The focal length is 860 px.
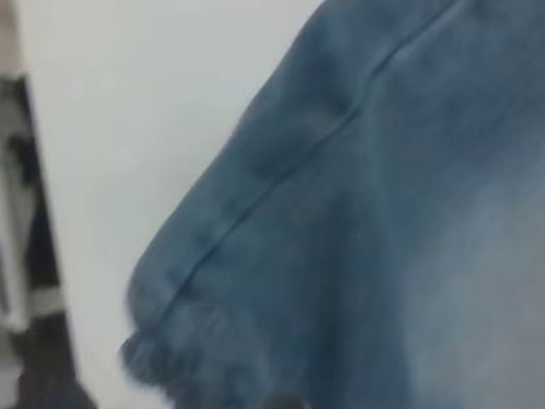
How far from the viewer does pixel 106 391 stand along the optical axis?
2.423 feet

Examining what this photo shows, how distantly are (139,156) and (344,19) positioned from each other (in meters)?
0.30

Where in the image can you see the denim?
(448, 231)

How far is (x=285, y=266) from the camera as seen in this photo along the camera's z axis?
0.34m

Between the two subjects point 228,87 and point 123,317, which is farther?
point 123,317

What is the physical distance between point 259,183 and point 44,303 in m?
1.43

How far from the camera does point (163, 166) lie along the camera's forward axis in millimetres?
543

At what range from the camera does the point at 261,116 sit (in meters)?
0.33

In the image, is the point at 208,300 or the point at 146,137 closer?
the point at 208,300

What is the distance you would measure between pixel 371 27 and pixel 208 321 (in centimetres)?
15.0

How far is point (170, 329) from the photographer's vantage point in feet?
1.29

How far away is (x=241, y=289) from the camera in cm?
34.9

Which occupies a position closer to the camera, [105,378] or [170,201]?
[170,201]

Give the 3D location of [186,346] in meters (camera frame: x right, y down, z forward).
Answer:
(-0.040, 0.066, 0.397)

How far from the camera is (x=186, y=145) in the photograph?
0.51m

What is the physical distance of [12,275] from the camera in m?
1.62

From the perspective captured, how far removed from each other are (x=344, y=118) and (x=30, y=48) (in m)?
0.51

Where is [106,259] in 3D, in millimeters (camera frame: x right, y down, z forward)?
(-131, 44, 675)
